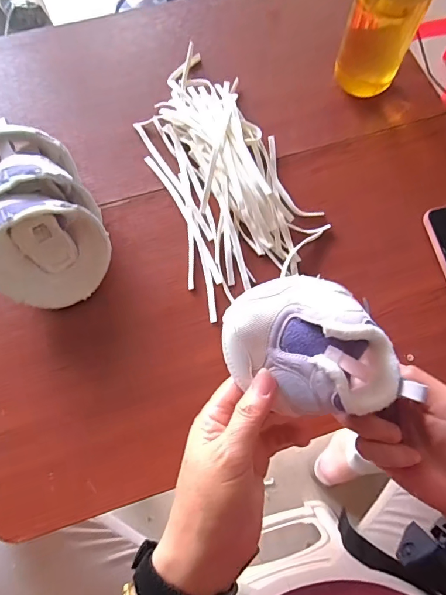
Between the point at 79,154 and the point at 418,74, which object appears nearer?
the point at 79,154

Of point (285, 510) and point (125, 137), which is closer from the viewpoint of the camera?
point (125, 137)

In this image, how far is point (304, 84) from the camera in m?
0.502

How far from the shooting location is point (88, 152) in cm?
46.8

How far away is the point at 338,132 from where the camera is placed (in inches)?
18.70

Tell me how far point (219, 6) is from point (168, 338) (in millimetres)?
462

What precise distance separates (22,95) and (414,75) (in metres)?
0.486

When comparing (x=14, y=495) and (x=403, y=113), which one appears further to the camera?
(x=403, y=113)

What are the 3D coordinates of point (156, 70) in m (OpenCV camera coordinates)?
(-0.083, -0.283, 0.509)

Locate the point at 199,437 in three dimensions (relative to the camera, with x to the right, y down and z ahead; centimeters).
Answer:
(-1.6, 9.4, 27.4)

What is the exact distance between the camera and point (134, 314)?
401mm

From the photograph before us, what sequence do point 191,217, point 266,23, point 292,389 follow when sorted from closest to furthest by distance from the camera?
point 292,389 → point 191,217 → point 266,23

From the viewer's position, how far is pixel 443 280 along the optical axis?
414mm

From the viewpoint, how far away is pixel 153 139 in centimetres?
46.8

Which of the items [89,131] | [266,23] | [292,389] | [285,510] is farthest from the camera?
[285,510]

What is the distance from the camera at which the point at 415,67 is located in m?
0.517

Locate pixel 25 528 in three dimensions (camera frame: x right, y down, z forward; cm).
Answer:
(-16.6, 19.4, 34.3)

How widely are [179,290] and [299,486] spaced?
0.606 meters

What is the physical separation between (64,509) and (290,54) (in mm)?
557

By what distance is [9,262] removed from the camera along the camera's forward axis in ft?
1.272

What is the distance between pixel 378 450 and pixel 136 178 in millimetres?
357

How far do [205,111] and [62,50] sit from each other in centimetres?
22.8

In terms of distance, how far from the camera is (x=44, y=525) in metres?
0.344
